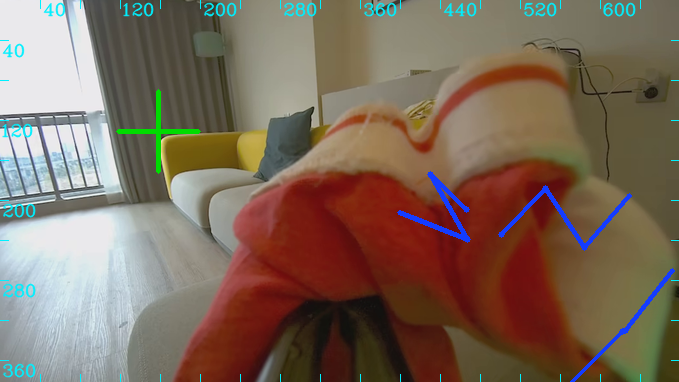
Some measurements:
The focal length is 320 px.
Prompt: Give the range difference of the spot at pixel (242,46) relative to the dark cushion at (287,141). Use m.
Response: 1.10 m

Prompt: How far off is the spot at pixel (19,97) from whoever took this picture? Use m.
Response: 2.59 m

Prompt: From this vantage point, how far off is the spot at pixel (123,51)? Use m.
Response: 2.81 m

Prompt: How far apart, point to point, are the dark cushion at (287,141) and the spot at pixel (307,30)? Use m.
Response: 0.81 m

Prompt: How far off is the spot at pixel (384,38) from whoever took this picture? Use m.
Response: 1.87 m

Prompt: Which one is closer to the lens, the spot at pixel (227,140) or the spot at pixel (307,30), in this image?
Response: The spot at pixel (307,30)

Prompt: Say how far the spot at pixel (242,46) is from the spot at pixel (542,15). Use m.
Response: 2.37 m

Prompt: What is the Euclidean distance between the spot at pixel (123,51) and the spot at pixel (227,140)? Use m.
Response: 1.31 m

